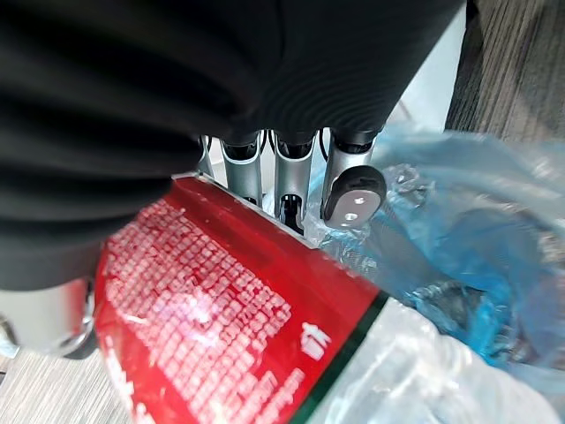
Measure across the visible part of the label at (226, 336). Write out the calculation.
Actual size ≈ 7.1 cm
Edge pixels: (102, 255), (321, 399)
Size in the image = √((321 − 102)² + (399 − 255)²) = 262 px
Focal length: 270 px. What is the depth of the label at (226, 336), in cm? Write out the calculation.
Depth = focal length × actual size ÷ size in the image = 270 × 7.1 ÷ 262 = 7.3 cm
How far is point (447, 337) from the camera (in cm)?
6.9
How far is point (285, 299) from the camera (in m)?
0.069
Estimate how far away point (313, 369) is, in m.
0.061
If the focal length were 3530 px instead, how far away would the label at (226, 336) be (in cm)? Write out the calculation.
Depth = focal length × actual size ÷ size in the image = 3530 × 7.1 ÷ 262 = 95.7 cm
